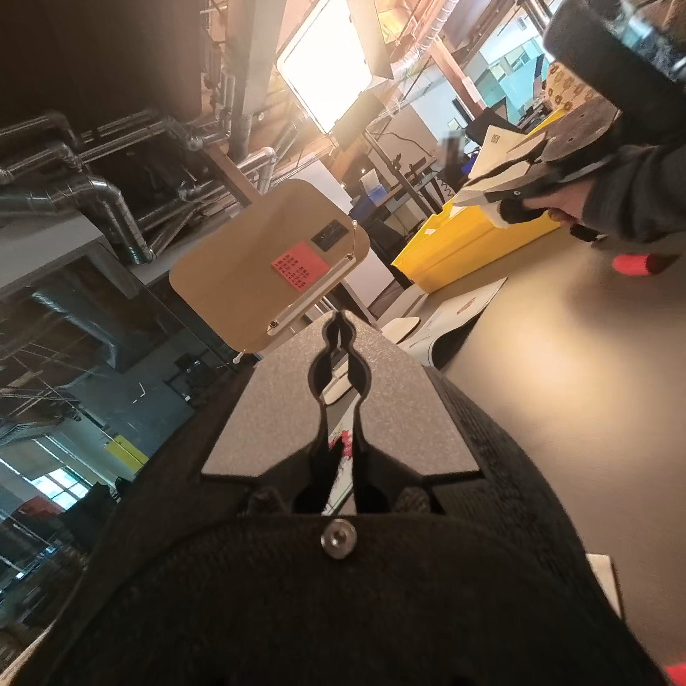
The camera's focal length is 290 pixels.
foreground pick, the wooden book stand at pixel (267, 267) vs the spot at (26, 573): the wooden book stand at pixel (267, 267)
the yellow bin at pixel (464, 241) depth from viewpoint: 1.6 feet
more distant of the spot at (539, 213) / the spot at (657, 257): the spot at (539, 213)
more distant: the spot at (138, 388) or the spot at (137, 210): the spot at (138, 388)
